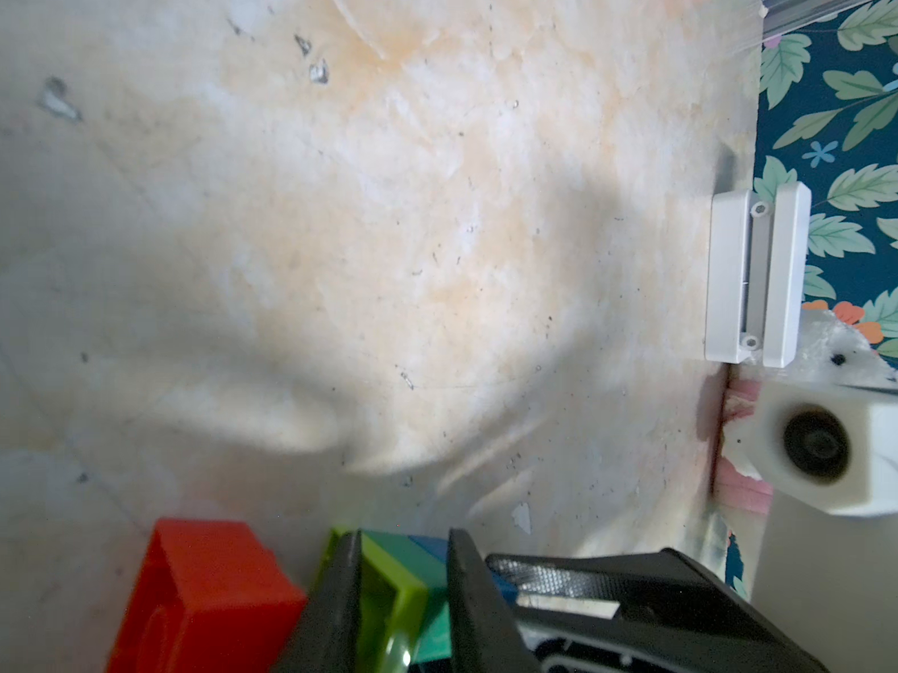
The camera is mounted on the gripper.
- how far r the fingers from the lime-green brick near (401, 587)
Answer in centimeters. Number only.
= 1.0
